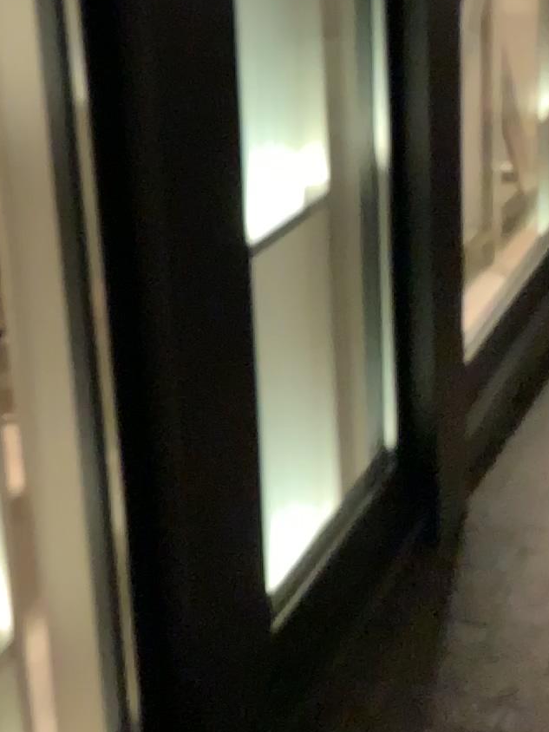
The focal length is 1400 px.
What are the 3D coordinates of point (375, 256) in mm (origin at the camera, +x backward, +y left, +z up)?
(-2646, -191, 208)

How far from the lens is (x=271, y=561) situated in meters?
2.52

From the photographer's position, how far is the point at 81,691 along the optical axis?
193 cm

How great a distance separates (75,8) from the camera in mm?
1527

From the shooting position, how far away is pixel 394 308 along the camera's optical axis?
2.69 meters

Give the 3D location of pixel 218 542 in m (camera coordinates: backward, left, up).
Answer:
(-1.86, 0.07, -0.23)

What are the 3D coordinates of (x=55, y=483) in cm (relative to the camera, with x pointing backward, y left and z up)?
(-183, 28, -15)

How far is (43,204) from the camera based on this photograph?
1656 millimetres

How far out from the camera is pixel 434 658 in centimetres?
251

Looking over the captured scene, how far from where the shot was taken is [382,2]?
2.48 meters

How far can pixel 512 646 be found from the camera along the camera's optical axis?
255cm

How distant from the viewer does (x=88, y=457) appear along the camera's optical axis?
1788 millimetres
